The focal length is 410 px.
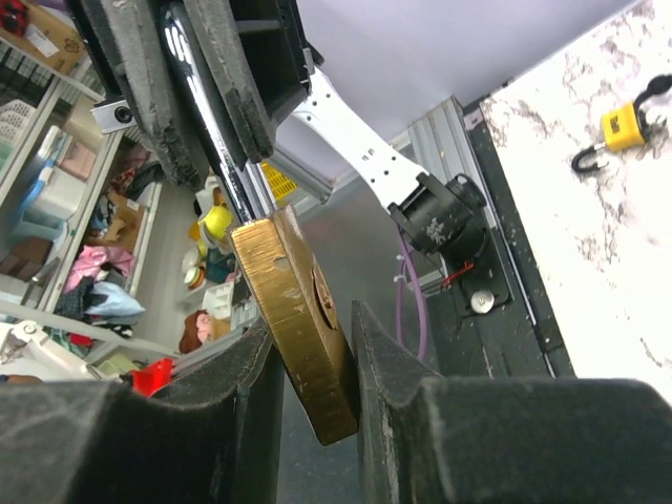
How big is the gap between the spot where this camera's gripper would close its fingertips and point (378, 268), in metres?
0.515

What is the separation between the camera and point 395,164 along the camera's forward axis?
1.528ft

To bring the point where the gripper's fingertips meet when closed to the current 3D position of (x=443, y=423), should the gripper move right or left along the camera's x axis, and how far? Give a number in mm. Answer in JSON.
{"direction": "right", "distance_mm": 16}

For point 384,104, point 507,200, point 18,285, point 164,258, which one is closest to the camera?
point 507,200

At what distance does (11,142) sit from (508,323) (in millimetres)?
2302

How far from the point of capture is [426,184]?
45.4 cm

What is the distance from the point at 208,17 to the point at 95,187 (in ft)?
7.498

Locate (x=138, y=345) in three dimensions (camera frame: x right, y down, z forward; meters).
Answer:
(-0.883, 0.403, 1.801)

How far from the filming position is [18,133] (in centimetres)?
193.9

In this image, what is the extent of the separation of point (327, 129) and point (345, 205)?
0.310 meters

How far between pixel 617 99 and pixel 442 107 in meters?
0.274

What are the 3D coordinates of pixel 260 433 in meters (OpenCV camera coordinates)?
(-0.016, 0.037, 0.084)

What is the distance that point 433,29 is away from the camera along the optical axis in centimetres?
60.7

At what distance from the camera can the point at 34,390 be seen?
34 mm

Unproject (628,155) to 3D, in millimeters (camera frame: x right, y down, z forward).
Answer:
(333, -113, 469)

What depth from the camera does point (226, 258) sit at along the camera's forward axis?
2.269 meters

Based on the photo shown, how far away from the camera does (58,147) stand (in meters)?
1.969

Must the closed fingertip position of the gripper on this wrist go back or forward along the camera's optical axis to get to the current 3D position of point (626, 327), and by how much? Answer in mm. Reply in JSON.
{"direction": "forward", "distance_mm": 256}

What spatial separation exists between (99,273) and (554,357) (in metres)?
1.898

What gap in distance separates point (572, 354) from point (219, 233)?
23.14 inches

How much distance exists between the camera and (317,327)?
10.1 cm

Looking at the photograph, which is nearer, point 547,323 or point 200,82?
point 200,82

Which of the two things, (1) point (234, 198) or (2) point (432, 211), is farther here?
(2) point (432, 211)

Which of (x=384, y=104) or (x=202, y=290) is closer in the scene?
(x=384, y=104)

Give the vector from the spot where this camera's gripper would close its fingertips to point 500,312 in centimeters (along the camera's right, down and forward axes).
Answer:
(20.1, 5.1, 34.7)

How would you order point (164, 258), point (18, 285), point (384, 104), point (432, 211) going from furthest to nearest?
point (164, 258)
point (18, 285)
point (384, 104)
point (432, 211)

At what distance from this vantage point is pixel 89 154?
211.0 centimetres
